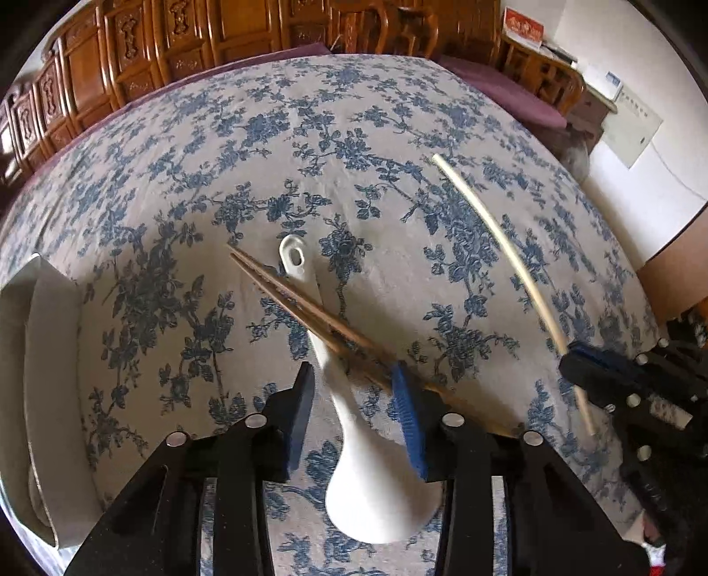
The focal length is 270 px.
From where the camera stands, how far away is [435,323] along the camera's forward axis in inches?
5.85

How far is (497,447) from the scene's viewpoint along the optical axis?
0.222 feet

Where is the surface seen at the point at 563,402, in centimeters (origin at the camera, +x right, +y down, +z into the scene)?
(13.7, 6.6, 13.0)

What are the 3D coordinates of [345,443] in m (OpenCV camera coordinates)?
(-0.004, 0.065, 0.112)

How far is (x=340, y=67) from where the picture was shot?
0.320 metres

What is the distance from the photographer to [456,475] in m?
0.055

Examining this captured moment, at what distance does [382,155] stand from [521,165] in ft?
0.532

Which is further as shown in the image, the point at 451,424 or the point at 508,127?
the point at 508,127

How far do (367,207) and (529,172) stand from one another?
20.4 cm

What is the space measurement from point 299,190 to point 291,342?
0.112m

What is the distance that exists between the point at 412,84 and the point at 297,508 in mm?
479

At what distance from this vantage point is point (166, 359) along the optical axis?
0.422 ft

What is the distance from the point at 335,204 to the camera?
7.10 inches

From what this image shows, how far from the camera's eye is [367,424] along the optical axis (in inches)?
4.82

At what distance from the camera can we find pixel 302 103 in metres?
0.248

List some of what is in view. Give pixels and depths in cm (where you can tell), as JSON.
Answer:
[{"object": "flowered cloth", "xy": [398, 133], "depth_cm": 22.8}, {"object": "white box", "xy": [48, 345]}, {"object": "spoon", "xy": [354, 443], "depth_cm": 11.1}]

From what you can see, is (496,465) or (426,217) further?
(426,217)
